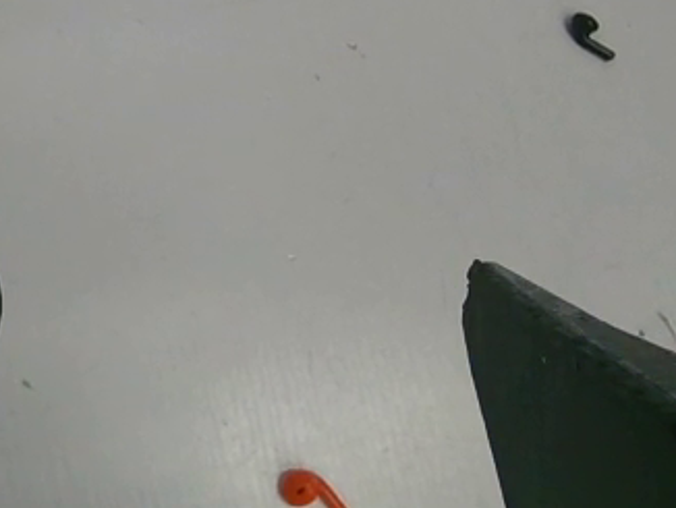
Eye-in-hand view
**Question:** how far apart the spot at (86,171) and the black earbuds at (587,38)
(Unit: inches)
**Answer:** 11.4 inches

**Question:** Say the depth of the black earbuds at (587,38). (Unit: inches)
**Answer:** 18.6 inches

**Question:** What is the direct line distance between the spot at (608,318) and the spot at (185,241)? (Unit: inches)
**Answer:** 8.6 inches

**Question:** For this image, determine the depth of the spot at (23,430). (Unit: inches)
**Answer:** 13.5 inches

